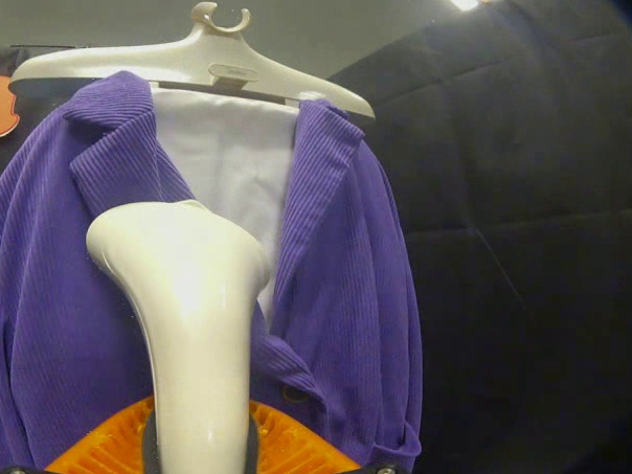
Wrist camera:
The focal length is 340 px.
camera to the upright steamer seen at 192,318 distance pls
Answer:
11.5 cm.
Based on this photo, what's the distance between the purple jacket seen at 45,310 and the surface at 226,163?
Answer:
17.6 cm.
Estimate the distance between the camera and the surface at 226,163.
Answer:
25.0 cm.
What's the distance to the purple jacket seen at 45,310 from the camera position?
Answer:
14.2 cm.
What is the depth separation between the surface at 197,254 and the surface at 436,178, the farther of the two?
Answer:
61.6 cm.
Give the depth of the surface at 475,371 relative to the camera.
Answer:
60.0 cm.
